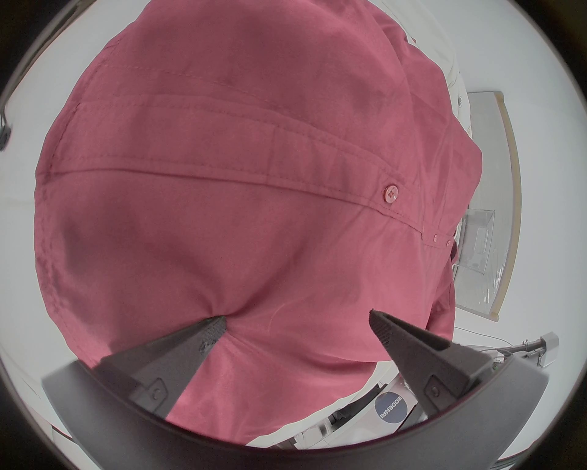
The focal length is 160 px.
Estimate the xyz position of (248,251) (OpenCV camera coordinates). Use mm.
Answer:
(-21, 7, 73)

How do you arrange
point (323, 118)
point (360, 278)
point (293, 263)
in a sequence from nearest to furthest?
point (323, 118), point (293, 263), point (360, 278)

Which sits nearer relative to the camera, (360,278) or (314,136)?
(314,136)

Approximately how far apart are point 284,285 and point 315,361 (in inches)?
4.37

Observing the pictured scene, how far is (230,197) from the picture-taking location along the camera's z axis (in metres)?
0.061

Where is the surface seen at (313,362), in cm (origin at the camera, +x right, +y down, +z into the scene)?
(2.0, 12.6, 13.1)

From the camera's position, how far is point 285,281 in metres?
0.087

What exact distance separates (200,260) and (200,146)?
0.151ft

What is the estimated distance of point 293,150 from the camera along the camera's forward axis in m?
0.065

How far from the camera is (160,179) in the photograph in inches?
1.79

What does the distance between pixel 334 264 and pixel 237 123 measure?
9.2cm

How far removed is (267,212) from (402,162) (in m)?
0.116

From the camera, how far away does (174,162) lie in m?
0.045

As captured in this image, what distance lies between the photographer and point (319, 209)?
8.2cm

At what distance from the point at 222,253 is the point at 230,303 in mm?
31

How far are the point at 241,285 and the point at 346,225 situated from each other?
0.068 metres

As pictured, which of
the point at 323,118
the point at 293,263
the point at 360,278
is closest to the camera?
the point at 323,118

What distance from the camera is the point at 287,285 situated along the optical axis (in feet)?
0.289

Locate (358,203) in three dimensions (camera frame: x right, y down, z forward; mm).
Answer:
(39, -20, 92)

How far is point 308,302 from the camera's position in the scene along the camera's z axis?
0.100 m

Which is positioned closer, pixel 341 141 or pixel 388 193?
pixel 341 141

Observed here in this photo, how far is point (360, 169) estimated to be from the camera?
83mm
